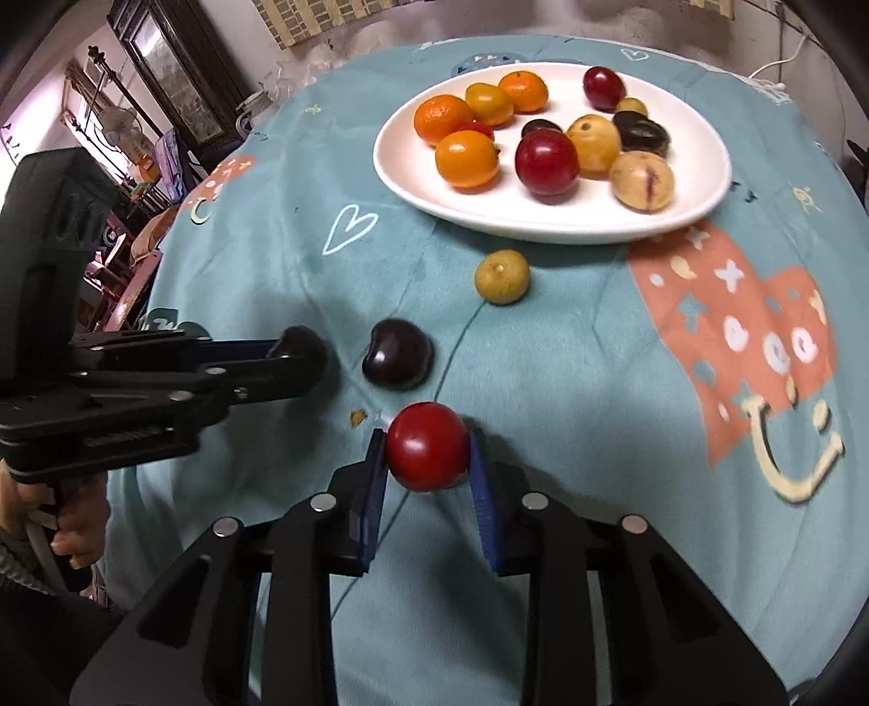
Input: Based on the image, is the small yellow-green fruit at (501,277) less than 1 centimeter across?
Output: no
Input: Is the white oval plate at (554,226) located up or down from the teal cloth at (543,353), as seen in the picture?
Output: up
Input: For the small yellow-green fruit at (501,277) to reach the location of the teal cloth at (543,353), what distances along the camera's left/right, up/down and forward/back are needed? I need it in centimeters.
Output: right 1.8 / down 3.5 / back 0.3
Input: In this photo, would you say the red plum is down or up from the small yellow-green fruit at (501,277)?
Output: down
